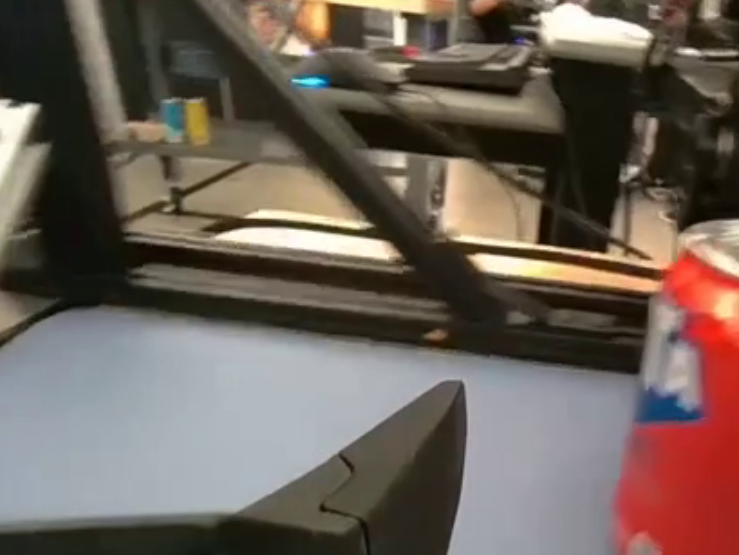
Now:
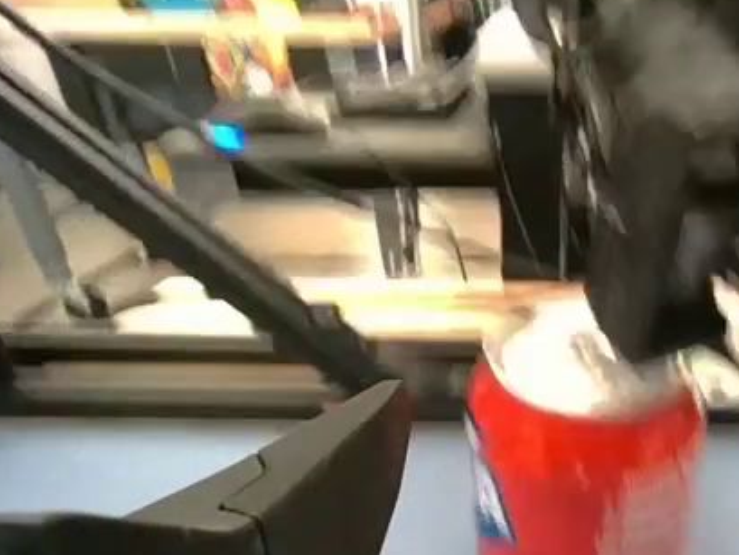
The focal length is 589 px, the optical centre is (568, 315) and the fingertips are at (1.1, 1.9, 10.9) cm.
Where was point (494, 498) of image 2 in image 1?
[684, 377]
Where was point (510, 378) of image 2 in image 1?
[723, 264]
